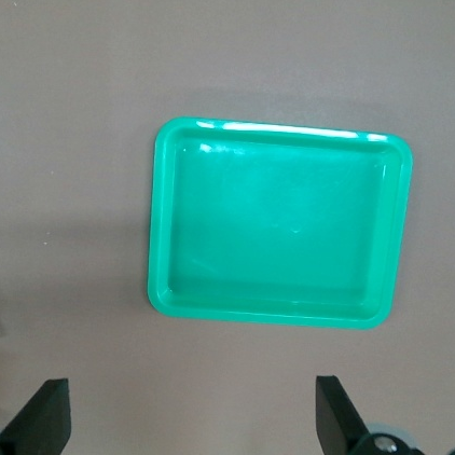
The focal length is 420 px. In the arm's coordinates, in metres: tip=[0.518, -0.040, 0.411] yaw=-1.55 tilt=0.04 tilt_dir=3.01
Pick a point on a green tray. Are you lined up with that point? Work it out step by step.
Green tray: pixel (278, 219)
Going straight down, the gripper lands at: (211, 230)
Offset right in the image: about 0.092 m
Offset up in the image: about 0.013 m
Image right, in the arm's axes = (cos(yaw), sin(yaw)) = (cos(-1.55), sin(-1.55)) = (0.021, -1.000)
Image up, in the arm's axes = (-sin(yaw), cos(yaw)) = (1.000, 0.021)
Move = offset right * image right + offset up * image up = 0.092 * (0.021, -1.000) + 0.013 * (1.000, 0.021) = (0.015, -0.092) m
Target = tip + move = (0.518, -0.040) + (0.015, -0.092) = (0.533, -0.132) m
Length of the move = sqrt(0.015^2 + (-0.092)^2) = 0.093 m
Lined up (within 0.02 m)? 0.093 >= 0.02, so no
